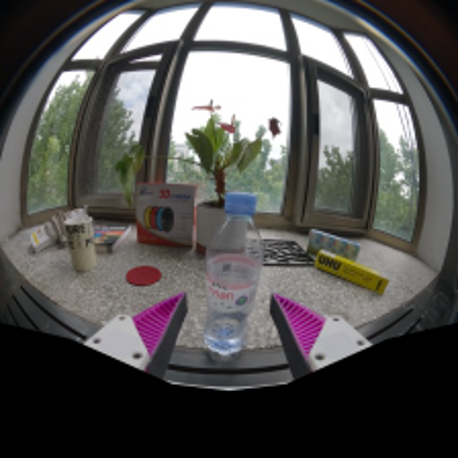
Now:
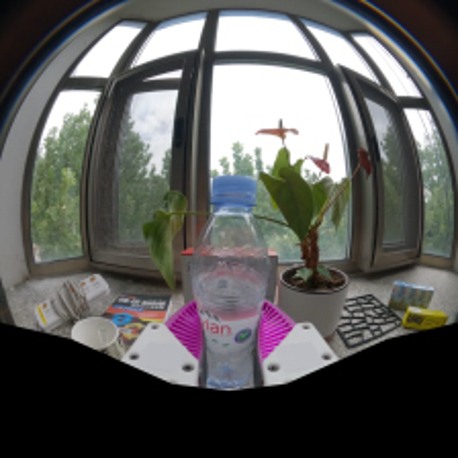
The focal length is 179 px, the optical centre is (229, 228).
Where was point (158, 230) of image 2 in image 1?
[124, 166]
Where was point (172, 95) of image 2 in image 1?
[151, 74]
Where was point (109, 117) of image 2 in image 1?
[99, 92]
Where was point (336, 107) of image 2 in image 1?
[289, 89]
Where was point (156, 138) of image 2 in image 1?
[134, 109]
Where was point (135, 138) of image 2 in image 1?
[118, 108]
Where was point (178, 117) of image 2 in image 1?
[151, 95]
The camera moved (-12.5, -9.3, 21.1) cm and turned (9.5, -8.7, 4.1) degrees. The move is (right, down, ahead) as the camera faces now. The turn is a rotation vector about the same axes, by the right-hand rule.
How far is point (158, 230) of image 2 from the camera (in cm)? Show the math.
Same point in image 1: (124, 166)
Lens distortion: too large to triangulate
Depth by eye ≈ 33.4 cm
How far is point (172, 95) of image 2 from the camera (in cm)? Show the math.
Same point in image 1: (151, 74)
Lens distortion: too large to triangulate
Depth by eye ≈ 62.7 cm
